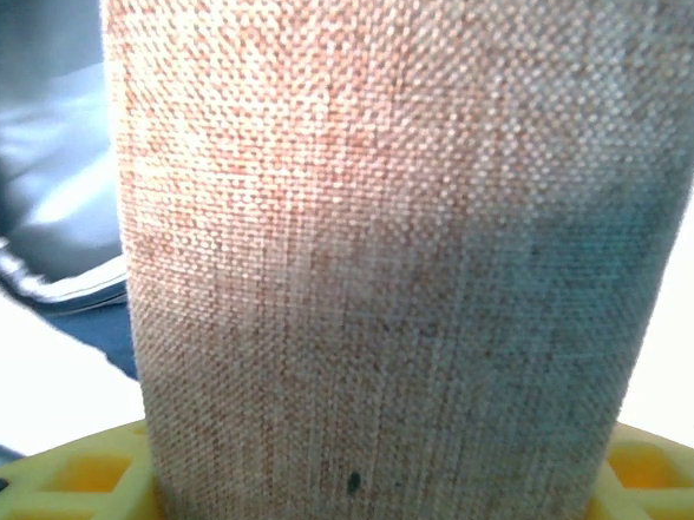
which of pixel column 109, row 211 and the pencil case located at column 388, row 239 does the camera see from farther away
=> pixel column 109, row 211
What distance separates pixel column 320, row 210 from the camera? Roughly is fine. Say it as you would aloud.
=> five centimetres
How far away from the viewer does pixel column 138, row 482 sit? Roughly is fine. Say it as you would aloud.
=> six centimetres
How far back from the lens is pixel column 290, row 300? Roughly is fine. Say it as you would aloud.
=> five centimetres
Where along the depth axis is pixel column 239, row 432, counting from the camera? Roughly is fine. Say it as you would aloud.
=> six centimetres
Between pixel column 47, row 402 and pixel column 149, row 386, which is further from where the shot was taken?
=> pixel column 47, row 402
